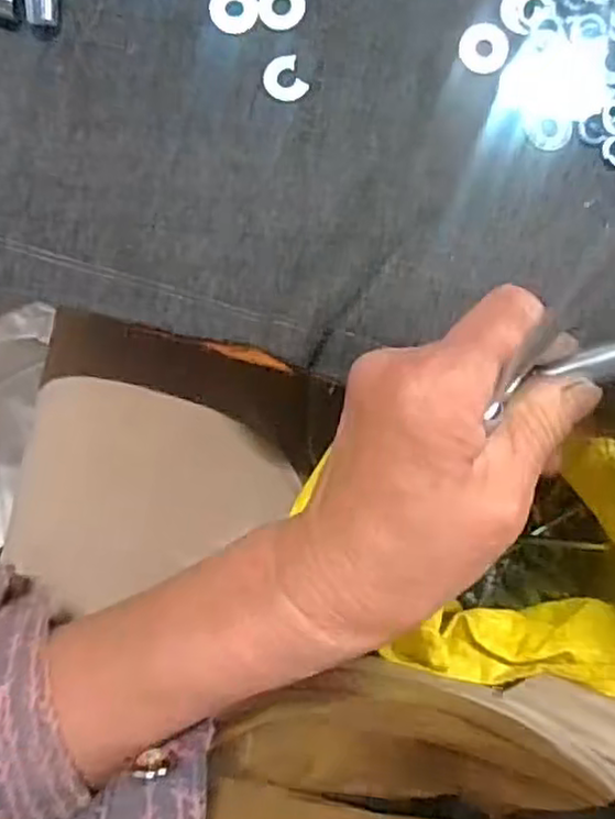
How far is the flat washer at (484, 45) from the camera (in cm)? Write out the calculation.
Endpoints: (484, 22), (484, 75)
Actual span ≈ 2.1 cm
Apparent span = 75 - 22 = 53 px
Focal length ≈ 730 px
Depth = focal length × actual span / apparent span = 730 × 2.1 / 53 = 28.9 cm
